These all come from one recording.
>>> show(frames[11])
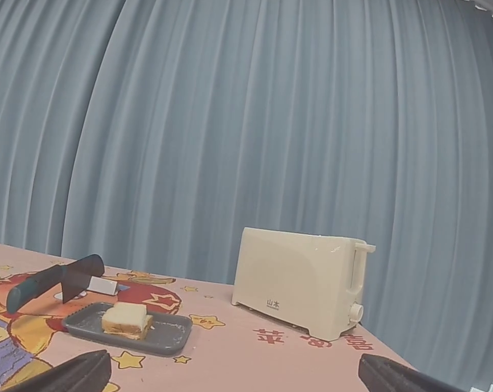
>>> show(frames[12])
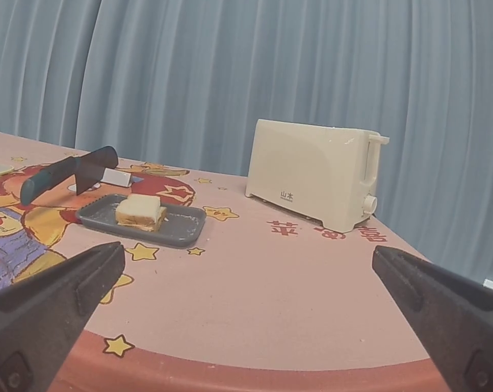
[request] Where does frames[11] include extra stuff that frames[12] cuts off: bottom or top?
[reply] top
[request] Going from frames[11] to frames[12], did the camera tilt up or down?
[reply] down
